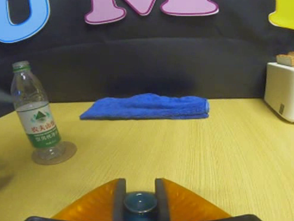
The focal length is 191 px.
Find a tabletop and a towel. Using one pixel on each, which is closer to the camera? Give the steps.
Tabletop: at (233, 155), depth ≈ 32.9 cm
Towel: at (147, 106), depth ≈ 59.4 cm
Comparison: 32.9 < 59.4
Closer to the camera: tabletop
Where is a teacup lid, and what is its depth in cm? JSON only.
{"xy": [140, 203], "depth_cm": 10.9}
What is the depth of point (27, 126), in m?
0.318
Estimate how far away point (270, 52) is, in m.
0.495
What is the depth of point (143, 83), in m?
0.642
